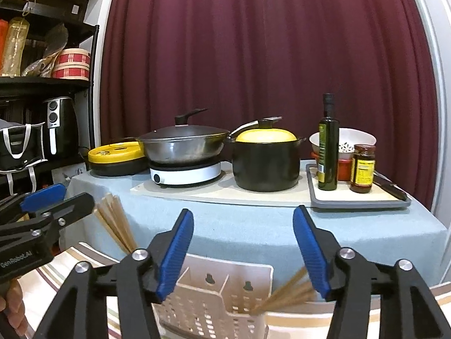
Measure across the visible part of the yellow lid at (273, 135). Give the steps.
Real span ≈ 17.0 cm
Endpoints: (238, 135), (294, 135)
Apparent span = 294 - 238 = 56 px
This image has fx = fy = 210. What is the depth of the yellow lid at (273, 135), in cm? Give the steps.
Depth = focal length · real span / apparent span = 210 · 17.0 / 56 = 63.8 cm
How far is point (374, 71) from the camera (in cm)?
74.4
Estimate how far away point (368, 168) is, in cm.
49.6
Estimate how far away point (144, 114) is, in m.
1.086
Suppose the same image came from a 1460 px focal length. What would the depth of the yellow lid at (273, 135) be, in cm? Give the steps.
Depth = focal length · real span / apparent span = 1460 · 17.0 / 56 = 443.2 cm
